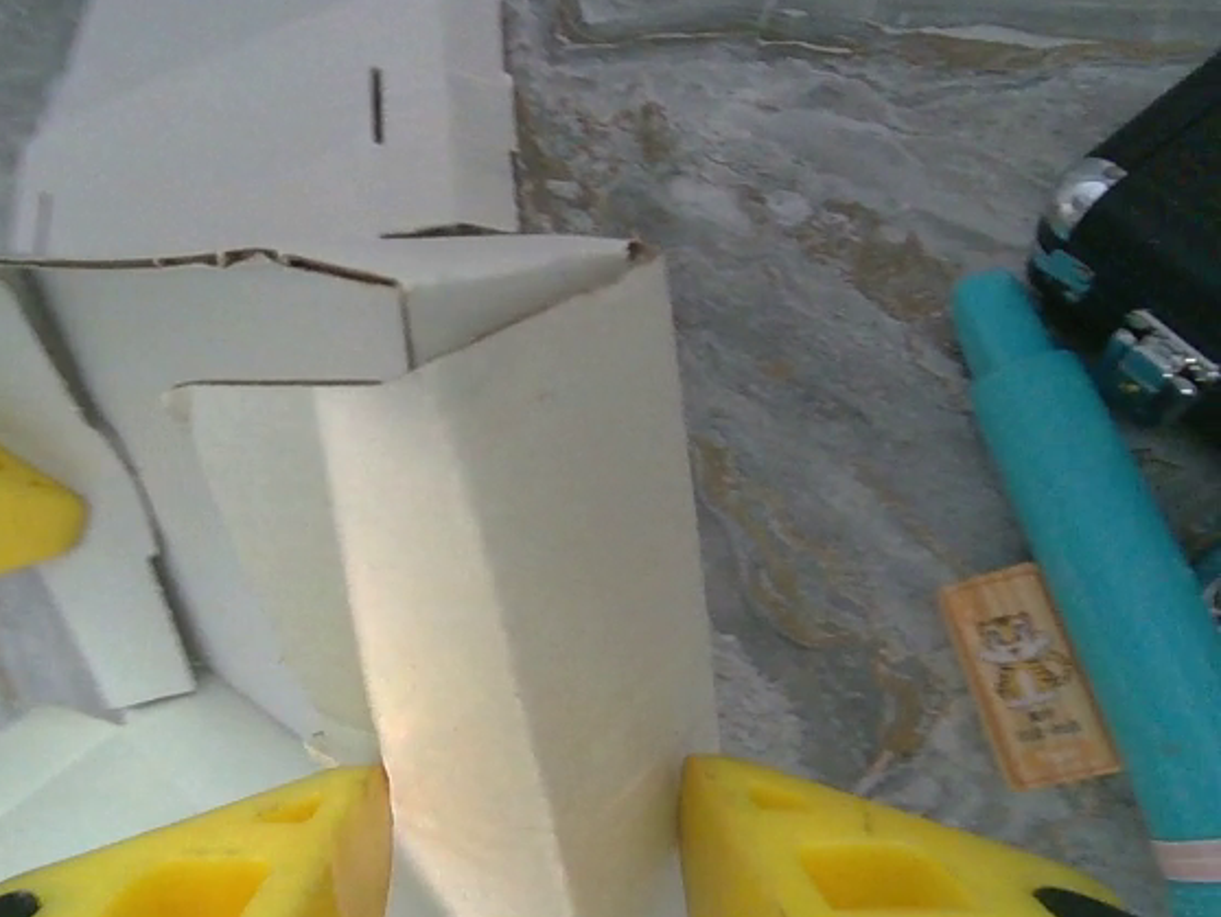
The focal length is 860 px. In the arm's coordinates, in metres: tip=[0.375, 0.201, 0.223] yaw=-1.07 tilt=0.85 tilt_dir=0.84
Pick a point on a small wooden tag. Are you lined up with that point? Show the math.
Small wooden tag: at (1014, 672)
Going straight down, the gripper lands at: (533, 801)
Gap right in the image ≈ 0.075 m
Gap up in the image ≈ 0.029 m
Image right, in the arm's axes = (cos(yaw), sin(yaw)) = (cos(-1.07), sin(-1.07)) = (0.480, -0.877)
Image up, in the arm's axes = (-sin(yaw), cos(yaw)) = (0.877, 0.480)
Move = gap right * image right + gap up * image up = 0.075 * (0.480, -0.877) + 0.029 * (0.877, 0.480) = (0.061, -0.052) m
New position = tip + move = (0.375, 0.201) + (0.061, -0.052) = (0.436, 0.149) m
Distance to move = sqrt(0.061^2 + (-0.052)^2) = 0.080 m
Lined up (within 0.02 m)? 0.080 >= 0.02, so no
